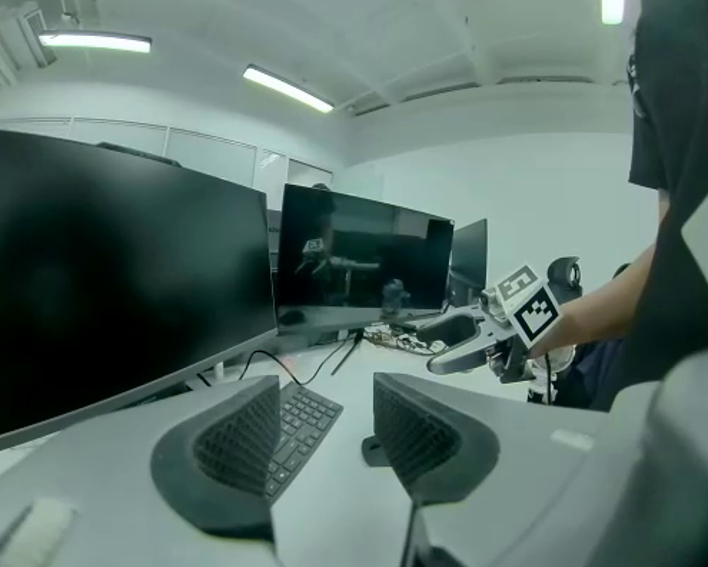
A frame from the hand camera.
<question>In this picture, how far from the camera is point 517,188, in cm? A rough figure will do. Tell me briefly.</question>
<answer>Somewhere near 214 cm.</answer>
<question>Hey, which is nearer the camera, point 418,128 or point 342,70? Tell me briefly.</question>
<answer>Point 342,70.</answer>
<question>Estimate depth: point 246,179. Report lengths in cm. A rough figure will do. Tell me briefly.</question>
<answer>I'd estimate 250 cm.</answer>
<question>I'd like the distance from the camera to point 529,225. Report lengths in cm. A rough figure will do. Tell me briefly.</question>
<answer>210 cm, roughly.</answer>
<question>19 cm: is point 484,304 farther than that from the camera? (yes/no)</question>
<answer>Yes.</answer>
